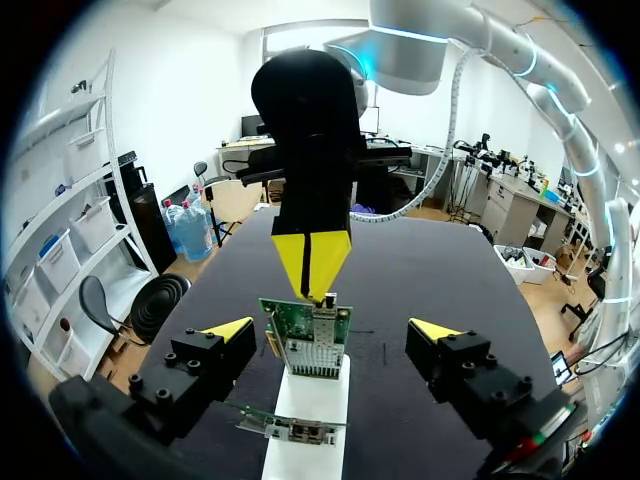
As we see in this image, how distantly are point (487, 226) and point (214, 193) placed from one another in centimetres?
225.3

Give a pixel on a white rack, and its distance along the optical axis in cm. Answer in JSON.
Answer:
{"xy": [312, 399], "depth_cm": 18.9}

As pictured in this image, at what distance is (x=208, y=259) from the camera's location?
158.3cm

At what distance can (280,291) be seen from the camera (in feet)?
1.110

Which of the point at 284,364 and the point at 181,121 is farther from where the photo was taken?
the point at 181,121

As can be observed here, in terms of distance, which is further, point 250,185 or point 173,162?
point 173,162

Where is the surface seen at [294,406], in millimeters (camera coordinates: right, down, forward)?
(-39, 179, 180)

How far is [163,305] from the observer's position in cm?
54.2

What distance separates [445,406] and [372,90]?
2.941 m

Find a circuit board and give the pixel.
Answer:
[285,429]

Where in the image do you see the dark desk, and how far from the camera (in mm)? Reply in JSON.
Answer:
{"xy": [430, 264], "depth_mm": 402}

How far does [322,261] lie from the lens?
11.8 cm

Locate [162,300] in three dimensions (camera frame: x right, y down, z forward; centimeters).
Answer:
(-59.8, 20.0, 55.8)

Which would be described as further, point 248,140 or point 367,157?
point 248,140

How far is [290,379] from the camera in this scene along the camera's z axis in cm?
20.8

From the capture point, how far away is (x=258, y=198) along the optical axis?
134.0cm

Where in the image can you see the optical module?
[329, 298]

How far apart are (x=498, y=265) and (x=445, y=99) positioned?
2694 millimetres

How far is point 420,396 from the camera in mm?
191

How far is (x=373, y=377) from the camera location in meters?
0.220

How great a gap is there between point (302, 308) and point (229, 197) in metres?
1.300
